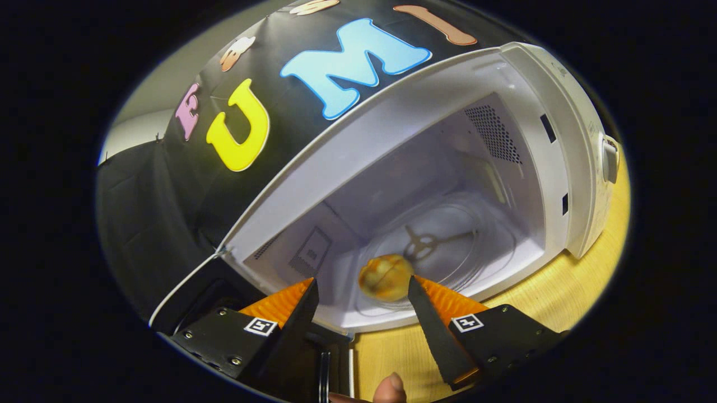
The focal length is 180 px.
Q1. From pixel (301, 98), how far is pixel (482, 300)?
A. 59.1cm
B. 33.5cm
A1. A. 59.1cm

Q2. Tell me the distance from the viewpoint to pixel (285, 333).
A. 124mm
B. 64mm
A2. B. 64mm

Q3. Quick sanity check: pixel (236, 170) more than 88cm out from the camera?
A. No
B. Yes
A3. A. No

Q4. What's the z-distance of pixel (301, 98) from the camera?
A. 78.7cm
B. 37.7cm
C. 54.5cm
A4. B. 37.7cm

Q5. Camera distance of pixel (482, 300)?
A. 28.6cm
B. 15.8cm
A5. B. 15.8cm

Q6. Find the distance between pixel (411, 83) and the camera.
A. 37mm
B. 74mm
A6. B. 74mm

